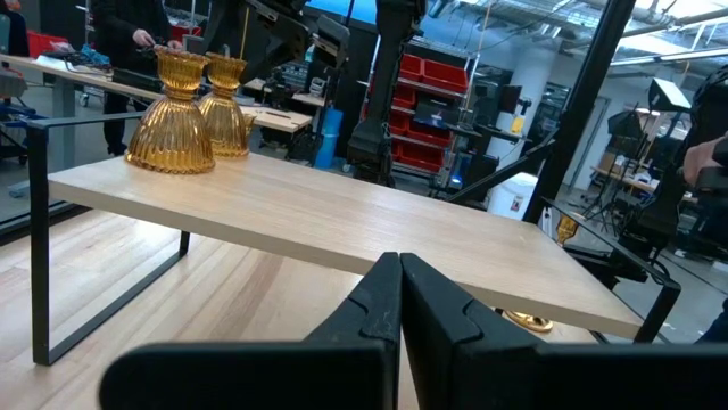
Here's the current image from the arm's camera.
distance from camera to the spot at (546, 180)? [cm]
It's roughly 72.4 cm from the lens.

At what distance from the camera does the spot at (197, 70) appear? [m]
Close to 0.291 m.

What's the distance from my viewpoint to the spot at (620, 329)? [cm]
The camera is 23.6 cm from the spot at (620, 329).

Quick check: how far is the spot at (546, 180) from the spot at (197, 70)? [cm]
My estimate is 65.6 cm.

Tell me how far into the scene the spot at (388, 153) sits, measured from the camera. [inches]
About 29.1 in from the camera.

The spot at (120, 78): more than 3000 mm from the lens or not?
no

